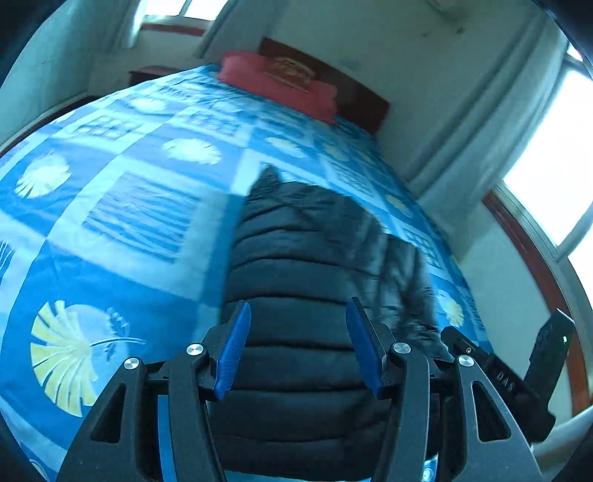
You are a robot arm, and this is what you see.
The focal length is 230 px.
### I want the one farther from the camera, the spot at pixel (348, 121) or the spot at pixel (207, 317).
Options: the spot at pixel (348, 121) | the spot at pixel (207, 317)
the spot at pixel (348, 121)

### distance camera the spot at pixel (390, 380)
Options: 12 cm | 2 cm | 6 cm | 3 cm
6 cm

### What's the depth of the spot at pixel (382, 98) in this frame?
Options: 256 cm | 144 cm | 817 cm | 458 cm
144 cm

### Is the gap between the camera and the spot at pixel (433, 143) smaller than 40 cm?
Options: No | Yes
No

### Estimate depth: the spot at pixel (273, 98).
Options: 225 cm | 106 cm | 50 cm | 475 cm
106 cm

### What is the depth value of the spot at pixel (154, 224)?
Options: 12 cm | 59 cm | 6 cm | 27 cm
27 cm

